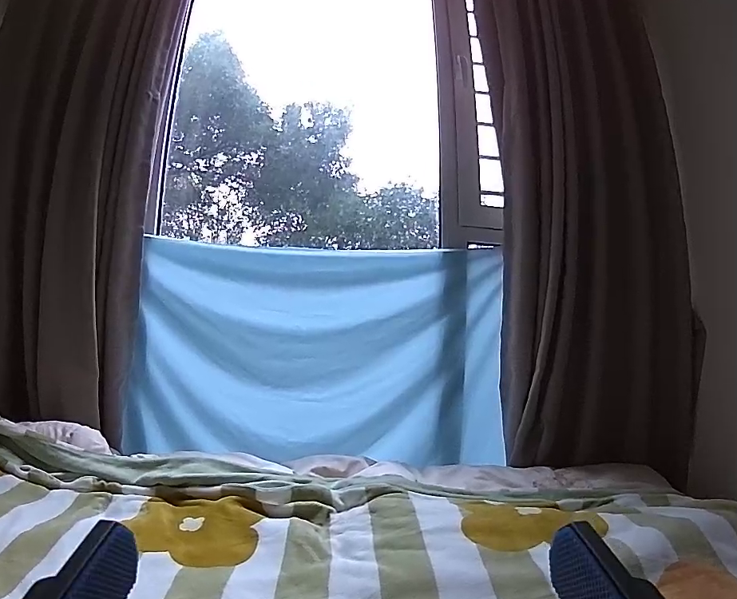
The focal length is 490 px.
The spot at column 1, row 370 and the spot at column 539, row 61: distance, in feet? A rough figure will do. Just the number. 6
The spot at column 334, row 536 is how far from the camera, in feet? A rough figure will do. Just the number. 2
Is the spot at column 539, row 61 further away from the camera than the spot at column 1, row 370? Yes
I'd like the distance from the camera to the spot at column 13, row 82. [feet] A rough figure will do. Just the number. 4
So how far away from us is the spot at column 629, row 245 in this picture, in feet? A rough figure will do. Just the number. 4
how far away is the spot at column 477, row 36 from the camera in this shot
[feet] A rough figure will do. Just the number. 4
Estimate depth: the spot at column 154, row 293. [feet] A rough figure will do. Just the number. 4
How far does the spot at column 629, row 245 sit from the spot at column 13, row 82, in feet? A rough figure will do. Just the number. 6
